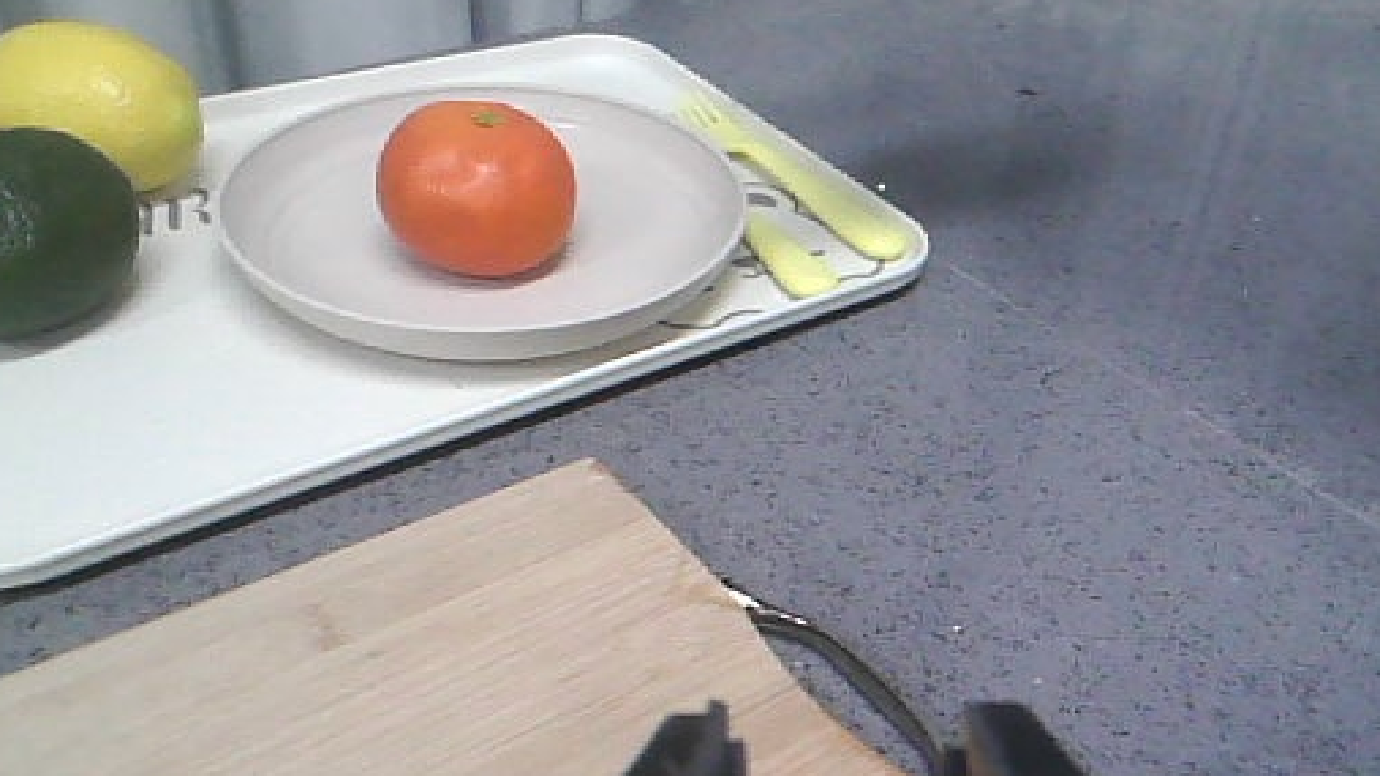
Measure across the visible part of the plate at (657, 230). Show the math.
Actual size ~ 19.0 cm
Edges: (221, 224), (741, 224)
Size in pixels = 741 - 221 = 520 px
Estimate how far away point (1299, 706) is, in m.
0.387
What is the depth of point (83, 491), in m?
0.405
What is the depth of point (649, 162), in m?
0.586
